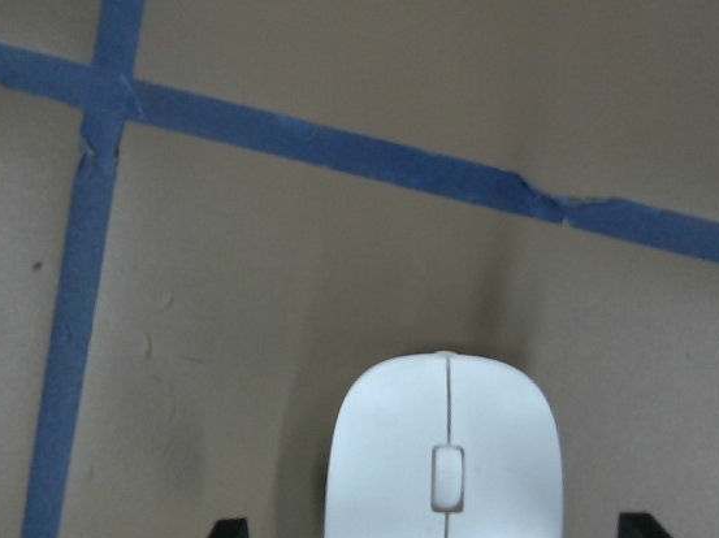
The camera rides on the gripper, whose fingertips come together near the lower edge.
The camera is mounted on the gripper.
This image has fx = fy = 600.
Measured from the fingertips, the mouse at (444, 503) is 28 millimetres away.
